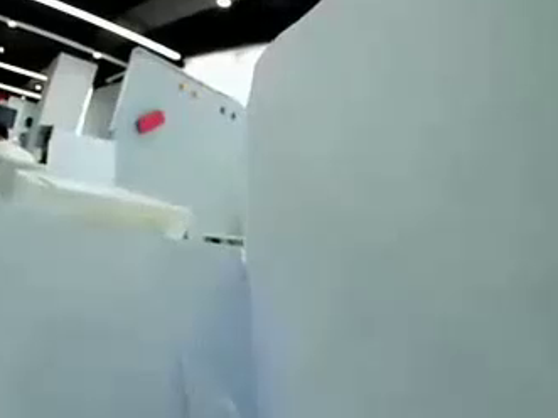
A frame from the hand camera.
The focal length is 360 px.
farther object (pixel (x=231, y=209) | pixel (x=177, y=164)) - pixel (x=231, y=209)
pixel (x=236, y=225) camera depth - 5.4 ft
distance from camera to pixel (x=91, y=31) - 13.7 ft
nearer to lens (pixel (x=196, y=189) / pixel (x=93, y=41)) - pixel (x=196, y=189)
